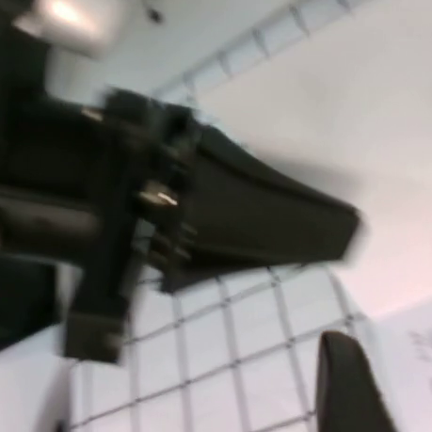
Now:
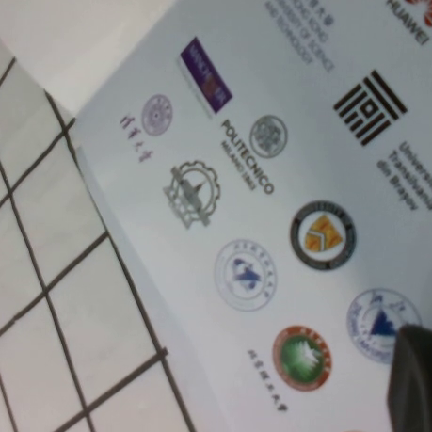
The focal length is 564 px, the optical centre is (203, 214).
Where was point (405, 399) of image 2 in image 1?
on the gripper
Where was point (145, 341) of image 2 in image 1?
out of view
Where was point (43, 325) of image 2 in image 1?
out of view
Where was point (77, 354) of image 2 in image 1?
out of view
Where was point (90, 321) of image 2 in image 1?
out of view
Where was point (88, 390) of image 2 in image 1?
out of view
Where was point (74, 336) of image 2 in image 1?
out of view
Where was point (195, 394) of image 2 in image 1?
out of view
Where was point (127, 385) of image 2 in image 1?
out of view
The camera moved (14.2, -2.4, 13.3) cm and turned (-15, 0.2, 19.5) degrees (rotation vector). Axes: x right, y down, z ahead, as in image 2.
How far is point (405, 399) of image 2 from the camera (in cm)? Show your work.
In image 1: it moves with the camera, so can't triangulate
Depth ≈ 10.7 cm
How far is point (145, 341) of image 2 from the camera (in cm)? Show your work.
In image 1: out of view, so can't triangulate
Depth ≈ 20.0 cm
